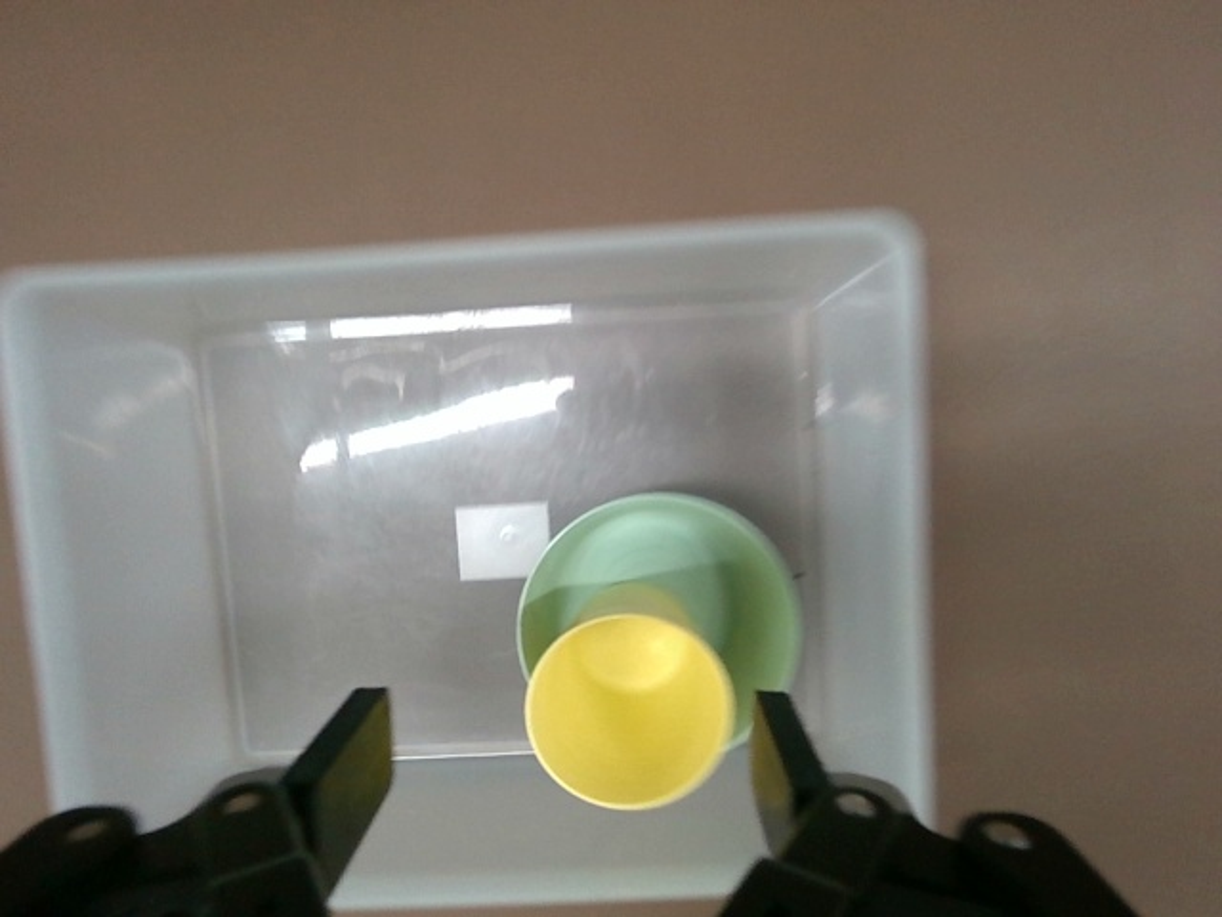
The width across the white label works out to 45 mm.
